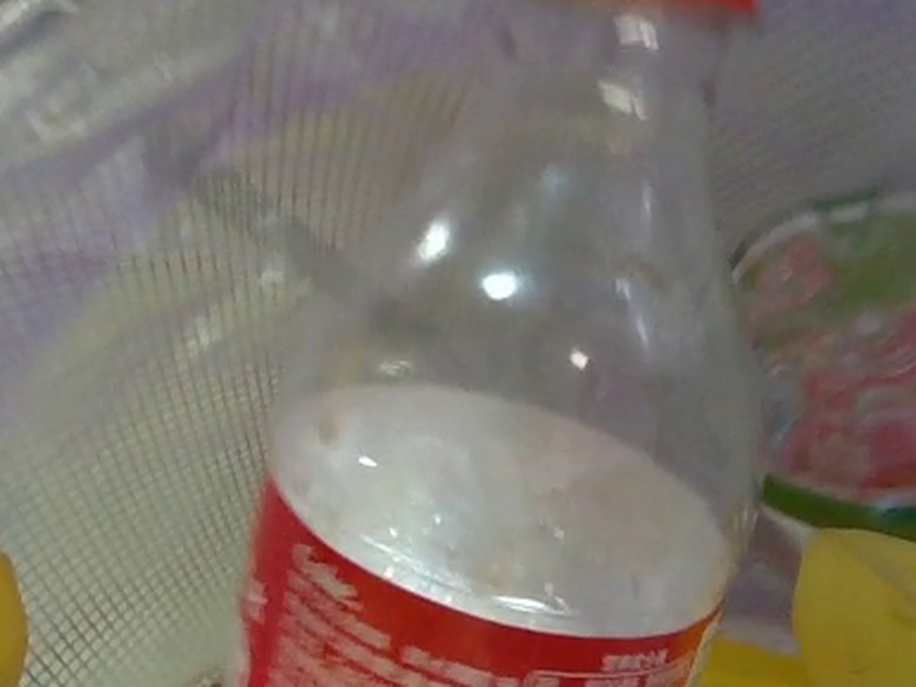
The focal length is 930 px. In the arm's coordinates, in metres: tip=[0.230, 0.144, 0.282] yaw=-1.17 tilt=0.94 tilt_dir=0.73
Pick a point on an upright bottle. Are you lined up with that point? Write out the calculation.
Upright bottle: at (510, 436)
Where the gripper would land if it went straight down: (409, 585)
Gap right in the picture ≈ 0.012 m
Gap up in the picture ≈ 0.015 m
Picture right, in the arm's axes = (cos(yaw), sin(yaw)) = (cos(-1.17), sin(-1.17)) = (0.390, -0.921)
Picture up, in the arm's axes = (-sin(yaw), cos(yaw)) = (0.921, 0.390)
Move = gap right · picture right + gap up · picture up = 0.012 · (0.390, -0.921) + 0.015 · (0.921, 0.390) = (0.018, -0.005) m
Target = tip + move = (0.230, 0.144) + (0.018, -0.005) = (0.248, 0.139) m
Length of the move = √(0.018² + (-0.005)²) = 0.019 m
Lined up (within 0.02 m)? 0.019 < 0.02, so yes
